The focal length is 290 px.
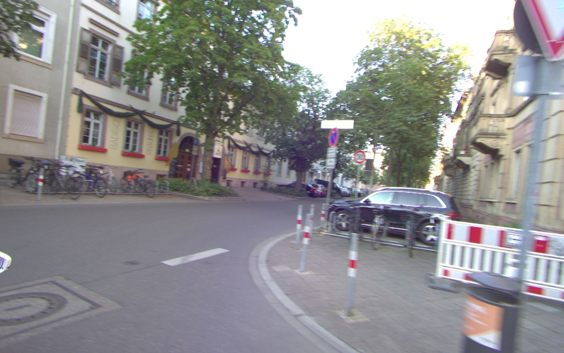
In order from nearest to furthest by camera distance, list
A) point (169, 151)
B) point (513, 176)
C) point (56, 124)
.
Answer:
1. point (513, 176)
2. point (56, 124)
3. point (169, 151)

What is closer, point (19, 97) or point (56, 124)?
point (19, 97)

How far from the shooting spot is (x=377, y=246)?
763cm

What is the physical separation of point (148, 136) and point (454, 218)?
17928mm

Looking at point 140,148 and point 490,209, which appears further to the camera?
point 140,148

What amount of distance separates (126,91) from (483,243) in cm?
1904

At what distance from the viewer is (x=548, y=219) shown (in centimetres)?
769

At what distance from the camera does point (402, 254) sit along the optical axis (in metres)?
6.94

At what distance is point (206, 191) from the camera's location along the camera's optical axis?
1579 cm

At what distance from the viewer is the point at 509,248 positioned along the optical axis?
439 centimetres

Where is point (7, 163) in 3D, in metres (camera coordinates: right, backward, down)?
(-12.17, -12.80, -0.91)

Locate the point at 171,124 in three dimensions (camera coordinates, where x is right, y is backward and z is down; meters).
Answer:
(-7.94, -20.55, -4.09)

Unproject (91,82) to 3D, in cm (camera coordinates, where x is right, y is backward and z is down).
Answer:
(-1033, -1565, -527)

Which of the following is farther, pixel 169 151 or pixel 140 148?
pixel 169 151

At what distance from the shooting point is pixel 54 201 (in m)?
9.24

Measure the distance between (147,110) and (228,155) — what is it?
9892mm

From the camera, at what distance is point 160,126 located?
19.6m

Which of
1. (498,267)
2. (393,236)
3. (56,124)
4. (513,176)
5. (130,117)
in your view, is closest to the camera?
(498,267)

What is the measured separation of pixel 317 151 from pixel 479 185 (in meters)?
13.2

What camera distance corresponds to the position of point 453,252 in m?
7.62

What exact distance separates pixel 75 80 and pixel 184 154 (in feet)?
28.2

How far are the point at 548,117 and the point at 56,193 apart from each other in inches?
503

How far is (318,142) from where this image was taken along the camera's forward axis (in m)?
27.7
